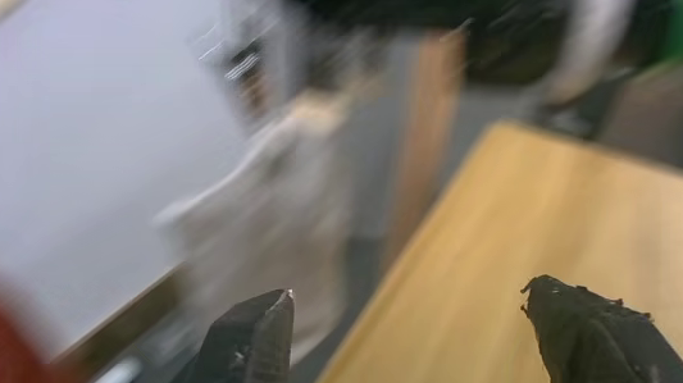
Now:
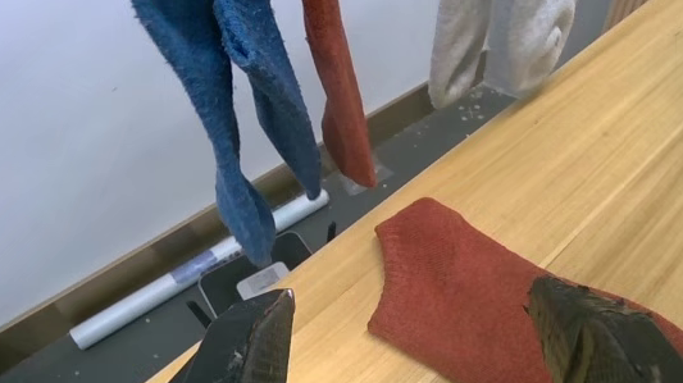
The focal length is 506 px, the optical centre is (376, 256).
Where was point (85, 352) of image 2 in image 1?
out of view
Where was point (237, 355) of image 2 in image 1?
on the gripper
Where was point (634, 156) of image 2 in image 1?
out of view
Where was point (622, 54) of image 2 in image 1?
[428, 266]
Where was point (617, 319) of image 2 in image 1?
on the gripper
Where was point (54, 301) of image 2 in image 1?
out of view
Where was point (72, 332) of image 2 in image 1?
out of view
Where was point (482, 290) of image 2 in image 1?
out of view
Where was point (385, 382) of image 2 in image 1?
out of view
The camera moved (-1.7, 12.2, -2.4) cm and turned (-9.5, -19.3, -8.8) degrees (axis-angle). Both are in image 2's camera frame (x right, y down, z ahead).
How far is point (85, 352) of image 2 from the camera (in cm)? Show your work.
Match in image 1: out of view, so can't triangulate
Depth ≈ 95.5 cm
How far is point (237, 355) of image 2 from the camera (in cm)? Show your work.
Match in image 1: it moves with the camera, so can't triangulate
Depth ≈ 7.0 cm
